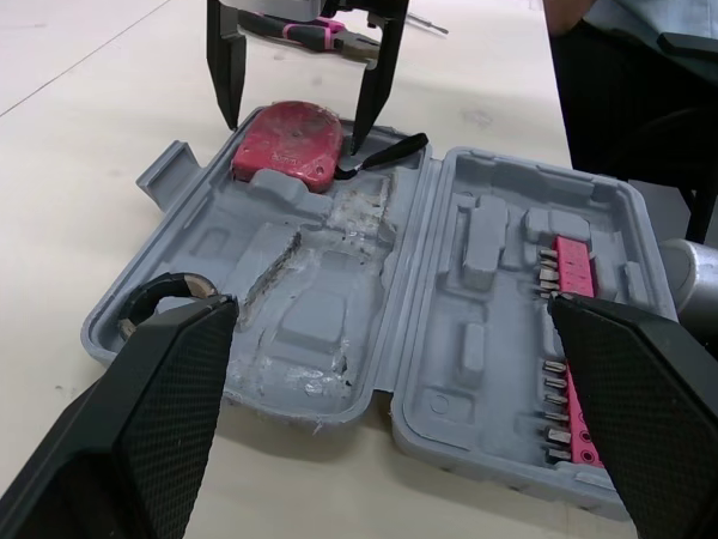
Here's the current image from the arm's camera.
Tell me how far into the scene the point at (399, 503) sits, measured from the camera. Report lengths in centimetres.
16.8
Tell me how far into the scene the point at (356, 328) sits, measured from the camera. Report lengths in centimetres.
21.0
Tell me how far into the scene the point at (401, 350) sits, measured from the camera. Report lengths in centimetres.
19.3
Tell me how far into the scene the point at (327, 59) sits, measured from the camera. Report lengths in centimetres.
41.7
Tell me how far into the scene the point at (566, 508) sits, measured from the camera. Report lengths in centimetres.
16.9
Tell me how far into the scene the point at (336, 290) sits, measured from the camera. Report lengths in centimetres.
22.4
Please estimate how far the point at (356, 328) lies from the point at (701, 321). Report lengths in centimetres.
27.3
